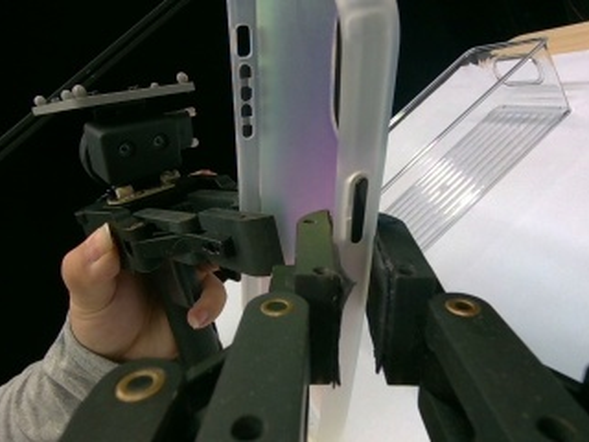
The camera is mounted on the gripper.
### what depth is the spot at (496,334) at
62 mm.

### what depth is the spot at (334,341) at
79 mm.

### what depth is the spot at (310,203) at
163 mm.

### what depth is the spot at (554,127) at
344 mm.

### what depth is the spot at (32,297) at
892 mm.

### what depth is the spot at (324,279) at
76 mm.

